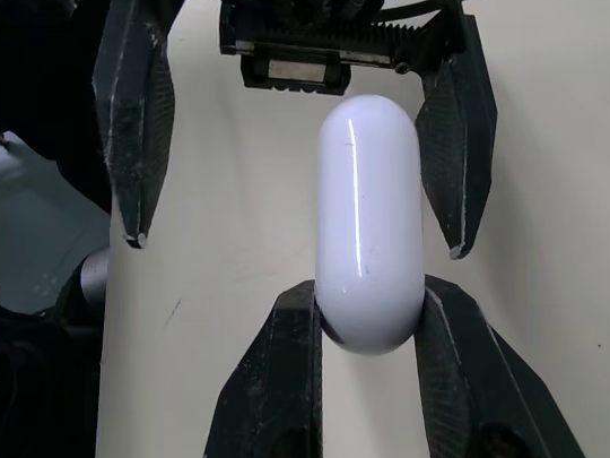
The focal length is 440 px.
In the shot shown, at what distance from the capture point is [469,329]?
0.225ft

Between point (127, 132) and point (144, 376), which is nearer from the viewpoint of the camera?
point (127, 132)

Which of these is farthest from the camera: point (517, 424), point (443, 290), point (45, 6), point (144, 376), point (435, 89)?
point (45, 6)

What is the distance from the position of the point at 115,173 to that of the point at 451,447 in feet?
0.274

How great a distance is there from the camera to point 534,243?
173 mm

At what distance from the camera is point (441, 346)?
2.80 inches

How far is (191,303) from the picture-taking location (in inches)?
7.93

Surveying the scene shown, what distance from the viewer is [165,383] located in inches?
7.28

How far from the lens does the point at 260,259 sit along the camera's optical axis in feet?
0.668

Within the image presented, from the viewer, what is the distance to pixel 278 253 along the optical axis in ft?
0.665

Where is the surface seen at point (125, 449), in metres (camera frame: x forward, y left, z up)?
(0.176, 0.072, -0.088)

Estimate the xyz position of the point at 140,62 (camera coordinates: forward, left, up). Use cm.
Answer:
(10.7, 3.9, 3.9)

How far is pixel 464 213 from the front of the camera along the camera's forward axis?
0.100 m

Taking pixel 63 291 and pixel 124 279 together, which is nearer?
pixel 124 279

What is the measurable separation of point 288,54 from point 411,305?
0.306ft

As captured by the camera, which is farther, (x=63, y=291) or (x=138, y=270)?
(x=63, y=291)

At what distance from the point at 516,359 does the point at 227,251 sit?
16.1cm

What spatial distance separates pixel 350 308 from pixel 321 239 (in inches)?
0.60

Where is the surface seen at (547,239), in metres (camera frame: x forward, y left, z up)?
(0.172, -0.098, -0.004)

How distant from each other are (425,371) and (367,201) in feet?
0.107

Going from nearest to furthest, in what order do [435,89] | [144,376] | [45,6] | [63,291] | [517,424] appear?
[517,424], [435,89], [144,376], [45,6], [63,291]

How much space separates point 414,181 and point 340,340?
0.112 ft

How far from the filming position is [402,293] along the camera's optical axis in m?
0.077
